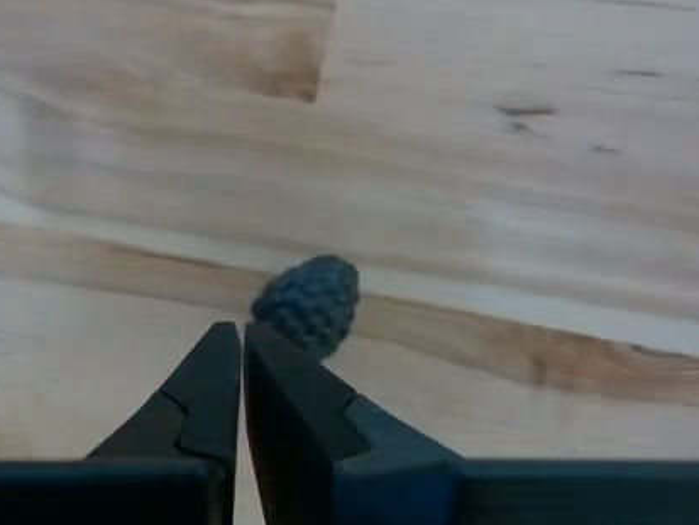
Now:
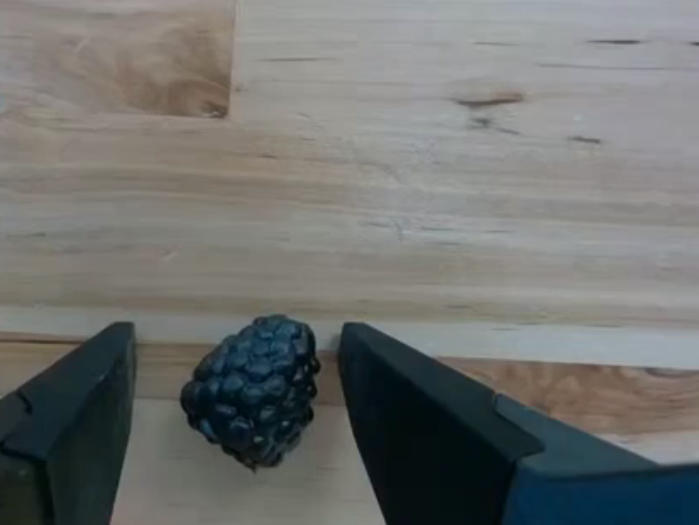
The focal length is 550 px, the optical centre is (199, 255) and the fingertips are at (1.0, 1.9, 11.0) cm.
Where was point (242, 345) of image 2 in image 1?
[301, 276]
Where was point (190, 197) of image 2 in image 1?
[278, 159]
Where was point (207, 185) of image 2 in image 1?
[292, 151]
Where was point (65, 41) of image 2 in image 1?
[200, 33]
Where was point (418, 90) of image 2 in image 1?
[469, 97]
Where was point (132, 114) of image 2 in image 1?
[243, 92]
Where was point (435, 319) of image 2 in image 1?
[459, 280]
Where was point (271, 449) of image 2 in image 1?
[314, 346]
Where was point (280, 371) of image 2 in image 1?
[328, 291]
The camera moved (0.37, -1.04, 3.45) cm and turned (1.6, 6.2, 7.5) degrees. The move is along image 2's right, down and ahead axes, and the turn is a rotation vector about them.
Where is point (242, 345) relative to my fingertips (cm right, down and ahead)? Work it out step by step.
In image 1: (301, 276)
Lens distortion: small
Without the rotation = (301, 276) rotated by (-1.6, -6.2, -7.5) degrees = (243, 281)
Shift in y = 281 - 345 = -64 px
Pixels from centre = 281 - 255 = 26 px
Depth = (focal length * move down - pixels from centre * move ahead) / shift = (550 * (-1.04) - 26 * 3.45) / (-64) = (-572 - 89.7) / (-64) = -661.7 / (-64) = 10.3 cm
Right of the camera = (x - centre x) * depth / focal length = (242 - 199) * 10.3 / 550 = 0.8 cm
Down from the camera = (y - centre y) * depth / focal length = (345 - 255) * 10.3 / 550 = 1.7 cm
From the fingertips = (right, down, depth) - fingertips = (0.8, 1.7, 10.3) - (1.0, 1.9, 11.0) = (-0.2, -0.2, -0.7) cm
Between the fingers? yes
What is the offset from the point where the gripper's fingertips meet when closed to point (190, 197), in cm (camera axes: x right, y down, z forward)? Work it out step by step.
In image 1: (278, 159)
Lens distortion: small
Without the rotation = (278, 159) rotated by (-1.6, -6.2, -7.5) degrees = (206, 170)
Shift in y = 170 - 197 = -27 px
Pixels from centre = 170 - 255 = -85 px
Depth = (focal length * move down - pixels from centre * move ahead) / shift = (550 * (-1.04) - (-85) * 3.45) / (-27) = (-572 - (-293.25)) / (-27) = -278.75 / (-27) = 10.3 cm
Right of the camera = (x - centre x) * depth / focal length = (190 - 199) * 10.3 / 550 = -0.2 cm
Down from the camera = (y - centre y) * depth / focal length = (197 - 255) * 10.3 / 550 = -1.1 cm
From the fingertips = (right, down, depth) - fingertips = (-0.2, -1.1, 10.3) - (1.0, 1.9, 11.0) = (-1.2, -3.0, -0.7) cm
Between the fingers? no
